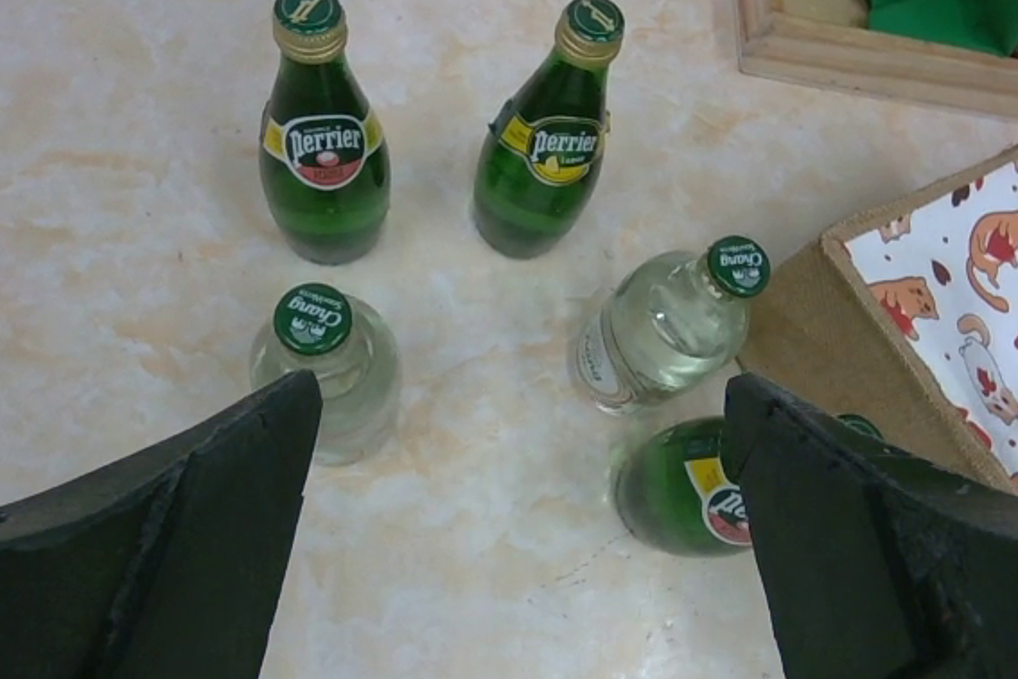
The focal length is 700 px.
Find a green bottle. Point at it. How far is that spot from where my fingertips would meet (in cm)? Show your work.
Where the fingertips would meet: at (523, 391), depth ≈ 14.9 cm
Green bottle: at (663, 489), depth ≈ 33.1 cm
Ahead = object depth - fingertip depth = 33.1 - 14.9 = 18.2 cm
Right of the fingertips ≈ 6.7 cm
Down from the fingertips ≈ 7.0 cm
Distance = √(ahead² + right² + down²) = √(18.2² + 6.7² + 7.0²) = 20.6 cm
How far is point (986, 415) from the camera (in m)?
0.337
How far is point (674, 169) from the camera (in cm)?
49.6
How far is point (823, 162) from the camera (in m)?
0.523
